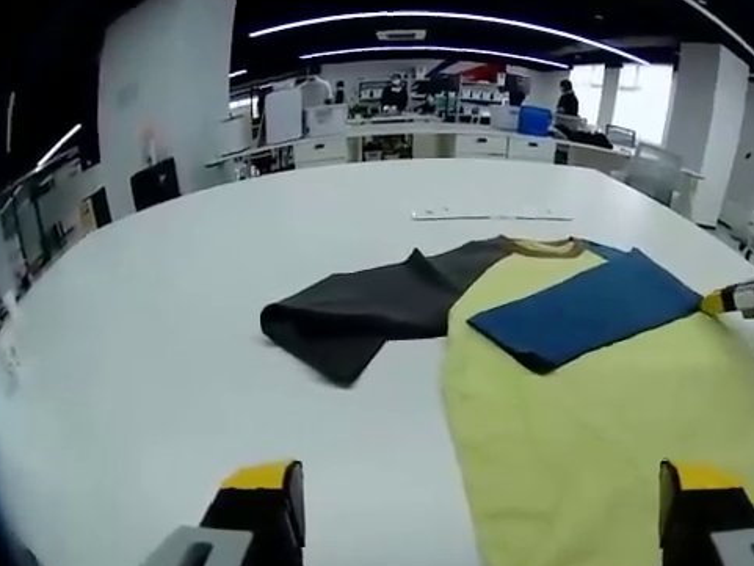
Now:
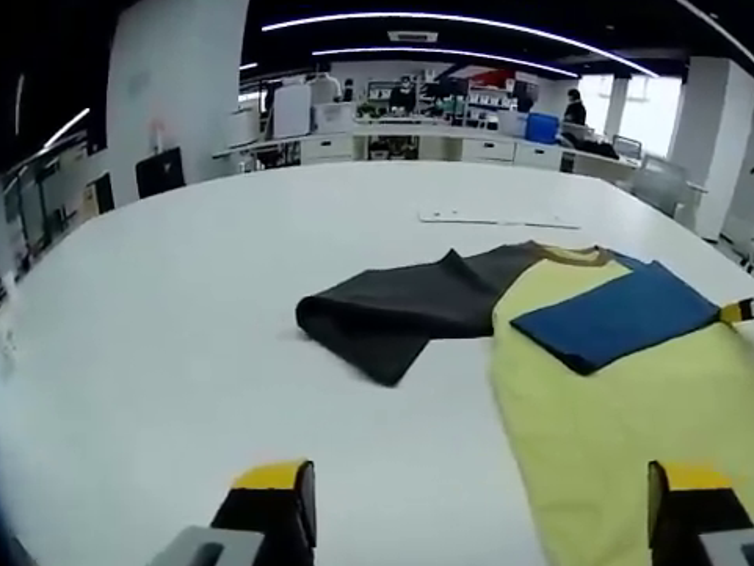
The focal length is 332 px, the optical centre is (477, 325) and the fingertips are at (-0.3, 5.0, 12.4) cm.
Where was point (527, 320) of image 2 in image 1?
[484, 318]
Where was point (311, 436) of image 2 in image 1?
[278, 439]
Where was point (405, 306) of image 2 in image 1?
[362, 309]
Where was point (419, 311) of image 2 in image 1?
[376, 313]
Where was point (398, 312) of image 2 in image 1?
[355, 316]
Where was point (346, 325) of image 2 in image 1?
[306, 330]
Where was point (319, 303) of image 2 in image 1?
[281, 310]
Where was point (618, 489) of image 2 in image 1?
[577, 494]
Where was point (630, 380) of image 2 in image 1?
[595, 377]
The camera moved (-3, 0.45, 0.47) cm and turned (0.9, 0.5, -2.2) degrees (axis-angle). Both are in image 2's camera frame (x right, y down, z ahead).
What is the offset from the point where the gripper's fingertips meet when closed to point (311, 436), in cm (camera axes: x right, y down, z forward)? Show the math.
Same point in image 1: (278, 439)
Lens distortion: too large to triangulate
Estimated depth ≈ 18.8 cm
Right of the camera ≈ -10.9 cm
Down from the camera ≈ 7.2 cm
Offset = (right, down, depth) - fingertips = (-10.9, 7.2, 18.8) - (-0.3, 5.0, 12.4) = (-10.6, 2.2, 6.4) cm
Between the fingers? no
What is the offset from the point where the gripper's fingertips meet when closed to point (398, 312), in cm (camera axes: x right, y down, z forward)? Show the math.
Same point in image 1: (355, 316)
Lens distortion: too large to triangulate
Estimated depth ≈ 28.4 cm
Right of the camera = (x - centre x) * depth / focal length = (398 - 477) * 28.4 / 332 = -6.8 cm
Down from the camera = (y - centre y) * depth / focal length = (312 - 325) * 28.4 / 332 = -1.1 cm
Offset = (right, down, depth) - fingertips = (-6.8, -1.1, 28.4) - (-0.3, 5.0, 12.4) = (-6.5, -6.1, 16.0) cm
Between the fingers? no
